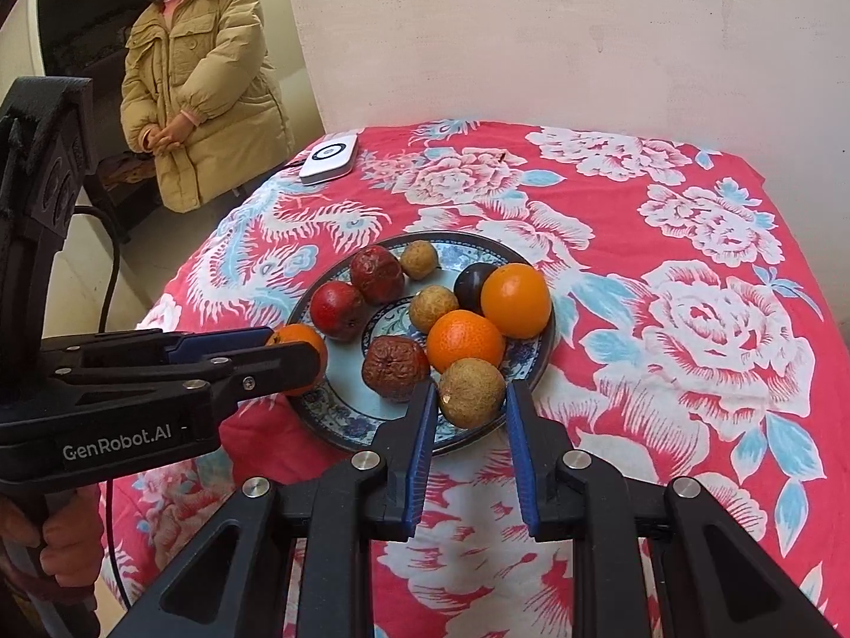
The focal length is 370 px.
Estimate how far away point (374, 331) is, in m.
0.199
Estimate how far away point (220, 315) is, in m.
0.228
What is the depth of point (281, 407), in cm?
17.1
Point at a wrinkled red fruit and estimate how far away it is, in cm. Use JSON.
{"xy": [394, 367], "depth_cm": 14.9}
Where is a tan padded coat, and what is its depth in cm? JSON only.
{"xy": [199, 76], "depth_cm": 46.4}
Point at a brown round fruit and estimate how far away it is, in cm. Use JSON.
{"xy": [471, 392], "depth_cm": 11.5}
